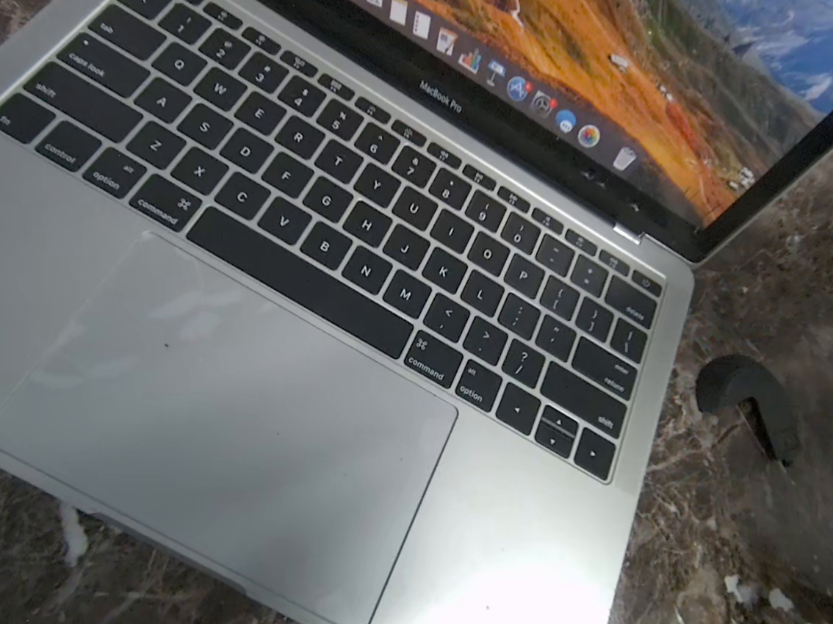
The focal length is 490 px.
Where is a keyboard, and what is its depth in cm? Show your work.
Location: (200, 122)
Endpoints: (68, 42), (635, 378)
Span in the image = √((635 − 68)² + (378 − 42)²) = 659 px
Actual span ≈ 27.4 cm
Distance from the camera = focal length × actual span ÷ span in the image = 490 × 27.4 ÷ 659 = 20.4 cm
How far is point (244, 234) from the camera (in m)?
0.197
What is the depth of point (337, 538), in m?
0.176
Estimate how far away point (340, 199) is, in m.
0.212
